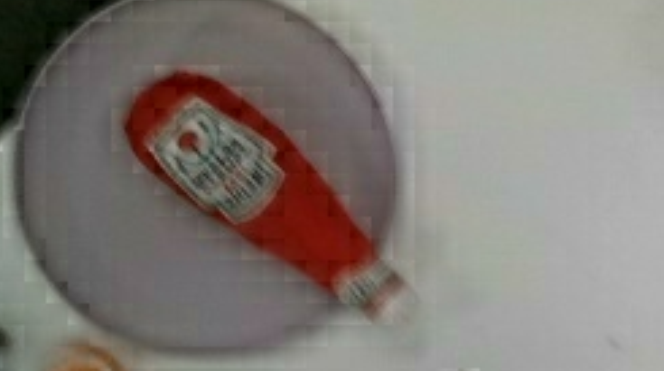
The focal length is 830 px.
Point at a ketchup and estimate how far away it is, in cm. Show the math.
Position in the image: (258, 193)
Endpoints: (141, 92), (410, 294)
Apparent size = sqrt((410 - 141)^2 + (294 - 92)^2) = 336 px
Real size: about 22.1 cm
Distance = focal length * real size / apparent size = 830 * 22.1 / 336 = 54.6 cm
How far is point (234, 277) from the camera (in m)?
0.573
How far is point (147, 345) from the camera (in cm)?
57.1
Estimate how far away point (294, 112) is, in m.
0.569
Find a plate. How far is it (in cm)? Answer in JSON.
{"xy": [120, 266], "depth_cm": 56.7}
